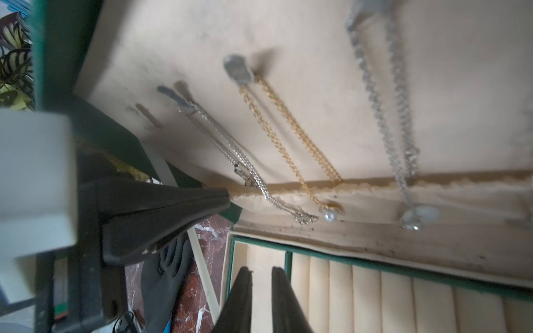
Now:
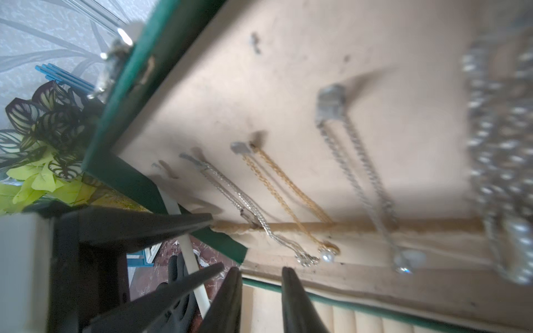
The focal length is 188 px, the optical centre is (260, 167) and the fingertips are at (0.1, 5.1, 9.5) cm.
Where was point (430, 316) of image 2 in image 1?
[433, 268]
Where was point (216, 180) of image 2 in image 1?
[206, 127]
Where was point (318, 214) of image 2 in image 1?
[325, 169]
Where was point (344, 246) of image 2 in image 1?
[349, 204]
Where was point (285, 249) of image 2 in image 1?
[283, 211]
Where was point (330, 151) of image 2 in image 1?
[360, 73]
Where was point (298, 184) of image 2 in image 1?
[306, 128]
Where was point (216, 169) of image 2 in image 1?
[205, 112]
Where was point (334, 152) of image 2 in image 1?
[365, 75]
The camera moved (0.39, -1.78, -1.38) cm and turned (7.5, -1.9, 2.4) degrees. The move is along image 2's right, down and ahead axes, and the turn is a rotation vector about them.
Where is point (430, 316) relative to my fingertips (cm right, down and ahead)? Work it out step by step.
Same point in image 1: (433, 268)
Lens distortion: small
Without the rotation = (433, 268) rotated by (-7.5, 1.9, -2.4) degrees = (466, 298)
Parallax in x = 466 - 430 = 36 px
Pixels from centre = 466 - 260 = 206 px
Depth = (focal length * move right - pixels from centre * move ahead) / parallax = (188 * 0.39 - 206 * (-1.38)) / 36 = (73.32 - (-284.28)) / 36 = 357.6 / 36 = 9.9 cm
Right of the camera ≈ 9.0 cm
Down from the camera ≈ 7.3 cm
From the fingertips = (right, down, depth) - fingertips = (9.0, 7.3, 9.9) - (0.1, 5.1, 9.5) = (8.9, 2.2, 0.4) cm
Is that point where the fingertips would close? no
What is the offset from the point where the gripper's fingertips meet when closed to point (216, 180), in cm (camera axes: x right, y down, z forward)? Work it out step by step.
Same point in image 1: (206, 127)
Lens distortion: small, but non-square pixels can throw off triangulation
Depth ≈ 12.5 cm
Right of the camera = (x - centre x) * depth / focal length = (216 - 260) * 12.5 / 188 = -2.9 cm
Down from the camera = (y - centre y) * depth / focal length = (180 - 167) * 12.5 / 188 = 0.9 cm
From the fingertips = (right, down, depth) - fingertips = (-2.9, 0.9, 12.5) - (0.1, 5.1, 9.5) = (-3.0, -4.2, 3.0) cm
Is that point where the fingertips would close? no
